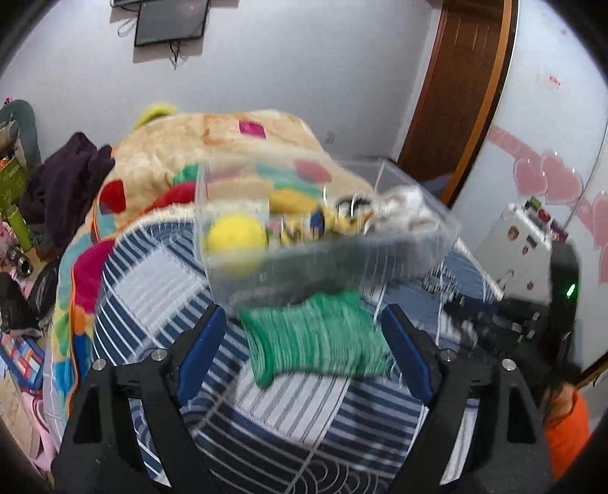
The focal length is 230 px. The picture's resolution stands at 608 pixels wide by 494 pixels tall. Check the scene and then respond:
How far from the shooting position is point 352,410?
13.6 centimetres

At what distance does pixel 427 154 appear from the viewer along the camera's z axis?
1.791 meters

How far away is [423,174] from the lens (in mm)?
1890

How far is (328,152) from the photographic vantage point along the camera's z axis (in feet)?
6.028

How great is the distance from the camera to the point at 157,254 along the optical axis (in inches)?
8.07

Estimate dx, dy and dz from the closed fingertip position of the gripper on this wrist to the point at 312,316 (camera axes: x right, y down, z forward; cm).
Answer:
(0.6, 1.6, 3.3)

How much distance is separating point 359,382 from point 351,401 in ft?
0.057

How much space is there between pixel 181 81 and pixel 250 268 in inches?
55.40

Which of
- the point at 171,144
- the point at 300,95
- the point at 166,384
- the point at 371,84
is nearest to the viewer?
the point at 166,384

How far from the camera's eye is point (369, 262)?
187 millimetres

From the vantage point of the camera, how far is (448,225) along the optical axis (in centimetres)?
22.1

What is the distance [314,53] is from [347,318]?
1656mm

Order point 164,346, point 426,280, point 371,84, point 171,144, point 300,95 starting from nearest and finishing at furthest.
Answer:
point 164,346 < point 426,280 < point 171,144 < point 300,95 < point 371,84

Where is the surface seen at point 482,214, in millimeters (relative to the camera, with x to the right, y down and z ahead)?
(977, -170, 1007)

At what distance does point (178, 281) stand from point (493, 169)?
1.376 m

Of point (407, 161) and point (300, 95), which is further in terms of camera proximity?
point (407, 161)

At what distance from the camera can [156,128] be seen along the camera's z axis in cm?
53.4

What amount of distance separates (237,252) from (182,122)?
0.664 metres

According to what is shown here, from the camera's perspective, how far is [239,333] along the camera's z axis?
0.553 feet

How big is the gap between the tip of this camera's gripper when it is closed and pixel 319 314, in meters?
0.040

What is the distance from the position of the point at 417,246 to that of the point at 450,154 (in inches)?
75.83

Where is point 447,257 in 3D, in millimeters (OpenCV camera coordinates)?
(195, 15, 279)

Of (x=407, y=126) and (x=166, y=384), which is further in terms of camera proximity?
(x=407, y=126)

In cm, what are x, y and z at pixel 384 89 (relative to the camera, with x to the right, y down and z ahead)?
(67.3, -132.2, 157.3)

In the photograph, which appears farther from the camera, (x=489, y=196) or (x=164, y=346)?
(x=489, y=196)

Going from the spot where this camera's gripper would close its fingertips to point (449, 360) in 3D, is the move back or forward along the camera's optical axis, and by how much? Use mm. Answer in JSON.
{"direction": "back", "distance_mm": 65}

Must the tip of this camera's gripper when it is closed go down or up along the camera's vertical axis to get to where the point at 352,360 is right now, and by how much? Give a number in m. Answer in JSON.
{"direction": "down", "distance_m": 0.046}
